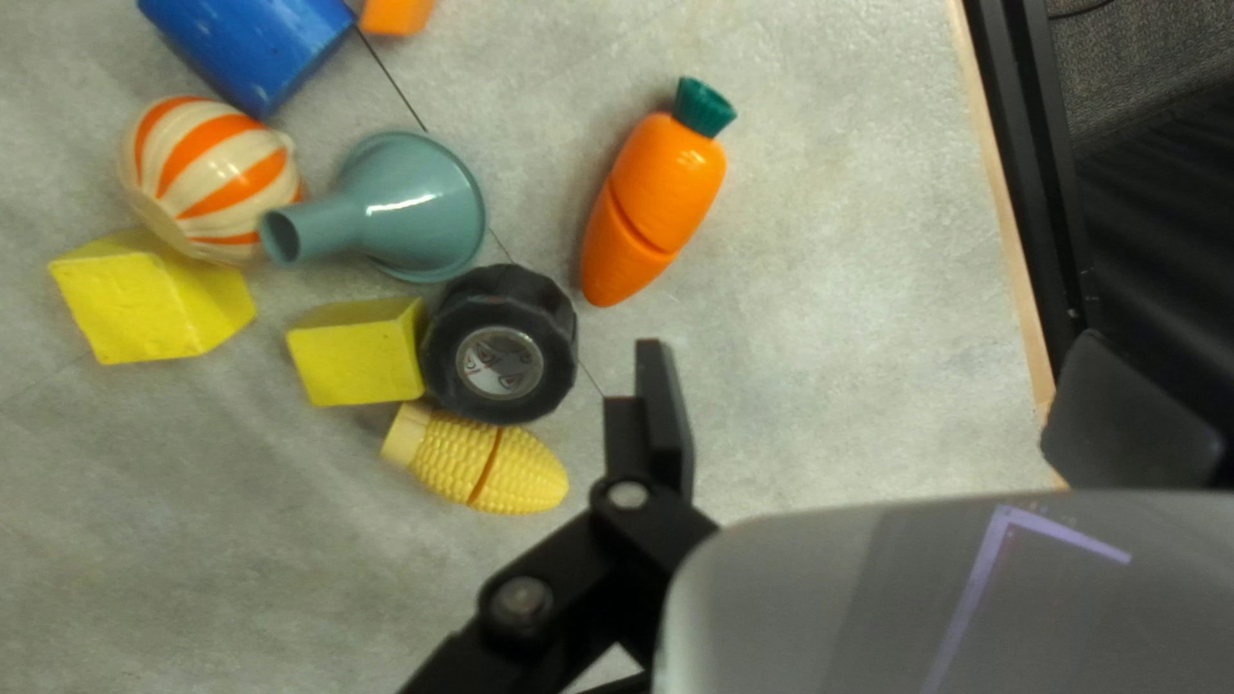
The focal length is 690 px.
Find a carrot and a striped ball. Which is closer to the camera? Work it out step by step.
Carrot: pixel (654, 193), depth ≈ 21.4 cm
Striped ball: pixel (211, 180), depth ≈ 19.3 cm
Comparison: 19.3 < 21.4
Closer: striped ball
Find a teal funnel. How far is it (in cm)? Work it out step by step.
Pixel: (411, 207)
Edge pixels: (368, 258), (385, 131)
Span in pixels = sqrt((385 - 368)^2 + (258 - 131)^2) = 128 px
True span ≈ 4.2 cm
Distance from the camera = focal length * true span / span in pixels = 690 * 4.2 / 128 = 22.6 cm
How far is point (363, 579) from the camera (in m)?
0.346
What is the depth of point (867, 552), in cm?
7.6
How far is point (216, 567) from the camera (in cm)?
33.9
